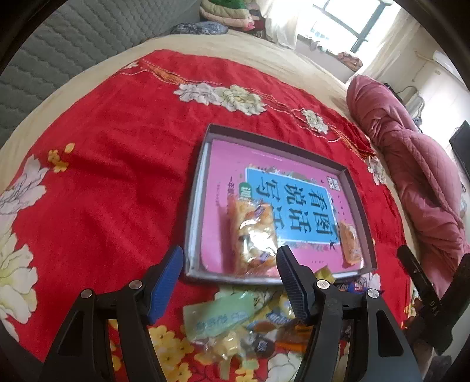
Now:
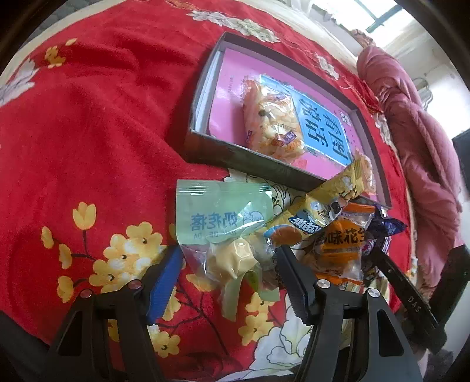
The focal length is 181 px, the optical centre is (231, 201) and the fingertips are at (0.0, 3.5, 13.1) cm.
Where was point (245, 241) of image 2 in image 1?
[234, 334]
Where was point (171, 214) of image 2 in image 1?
[180, 320]
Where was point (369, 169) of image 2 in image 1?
[353, 240]
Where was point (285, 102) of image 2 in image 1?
[265, 214]
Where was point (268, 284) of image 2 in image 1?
[251, 357]
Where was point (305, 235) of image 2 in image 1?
[278, 325]
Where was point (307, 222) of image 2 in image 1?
[280, 317]
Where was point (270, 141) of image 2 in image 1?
[247, 265]
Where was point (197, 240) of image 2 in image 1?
[199, 336]
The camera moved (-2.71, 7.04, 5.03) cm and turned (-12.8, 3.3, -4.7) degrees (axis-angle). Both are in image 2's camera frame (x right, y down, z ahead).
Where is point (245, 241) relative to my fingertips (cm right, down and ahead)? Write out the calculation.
Match in image 1: (234, 334)
Lens distortion: too large to triangulate
Depth ≈ 11.6 cm
Right of the camera = (x − centre x) × depth ÷ focal length = (245 − 231) × 11.6 ÷ 181 = 0.9 cm
Down from the camera = (y − centre y) × depth ÷ focal length = (241 − 201) × 11.6 ÷ 181 = 2.6 cm
From the fingertips = (right, down, depth) − fingertips = (0.9, 2.6, 11.6) − (0.0, 3.5, 13.1) = (0.9, -0.9, -1.5) cm
Between the fingers? maybe
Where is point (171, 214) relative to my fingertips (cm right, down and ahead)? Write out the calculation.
Match in image 1: (180, 320)
Lens distortion: too large to triangulate
Depth ≈ 11.3 cm
Right of the camera ≈ -3.9 cm
Down from the camera ≈ 0.8 cm
From the fingertips = (right, down, depth) − fingertips = (-3.9, 0.8, 11.3) − (0.0, 3.5, 13.1) = (-3.9, -2.7, -1.8) cm
Between the fingers? no
